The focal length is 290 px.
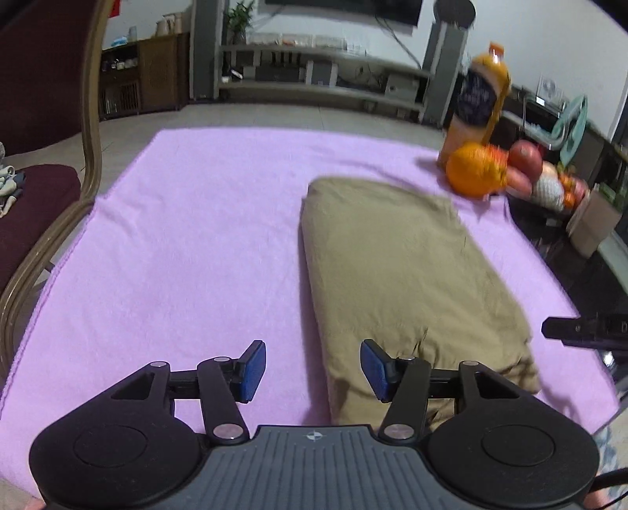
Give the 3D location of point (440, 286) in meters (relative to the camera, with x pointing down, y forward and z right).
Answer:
(0.008, 0.253, 0.116)

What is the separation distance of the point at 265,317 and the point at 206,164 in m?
0.299

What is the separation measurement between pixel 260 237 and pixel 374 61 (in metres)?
2.178

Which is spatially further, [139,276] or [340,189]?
[340,189]

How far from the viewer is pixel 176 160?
413mm

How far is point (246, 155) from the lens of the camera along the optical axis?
1.448ft

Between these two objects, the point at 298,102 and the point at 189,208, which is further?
the point at 298,102

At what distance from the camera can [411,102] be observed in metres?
1.956

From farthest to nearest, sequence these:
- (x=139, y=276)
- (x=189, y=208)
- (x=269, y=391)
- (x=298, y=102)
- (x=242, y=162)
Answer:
(x=298, y=102), (x=242, y=162), (x=189, y=208), (x=139, y=276), (x=269, y=391)

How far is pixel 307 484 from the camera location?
4.8cm

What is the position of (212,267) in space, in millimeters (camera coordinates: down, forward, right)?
(-10, 270, -99)

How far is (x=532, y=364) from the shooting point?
0.649 feet

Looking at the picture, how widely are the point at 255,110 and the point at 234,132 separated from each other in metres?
1.612

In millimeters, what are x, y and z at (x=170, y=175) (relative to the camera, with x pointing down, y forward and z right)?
(-151, 378, -215)

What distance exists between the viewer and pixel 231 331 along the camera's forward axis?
8.91 inches

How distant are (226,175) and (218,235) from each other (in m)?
0.137

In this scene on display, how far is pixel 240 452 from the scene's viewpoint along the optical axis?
0.055 m

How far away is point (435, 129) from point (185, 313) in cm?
251.6

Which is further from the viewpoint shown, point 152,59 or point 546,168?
point 152,59

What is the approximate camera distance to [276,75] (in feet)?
5.975

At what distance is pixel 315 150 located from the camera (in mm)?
481

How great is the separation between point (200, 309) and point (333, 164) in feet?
1.078

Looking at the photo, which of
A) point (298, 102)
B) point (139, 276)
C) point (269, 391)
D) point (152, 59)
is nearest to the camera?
point (269, 391)
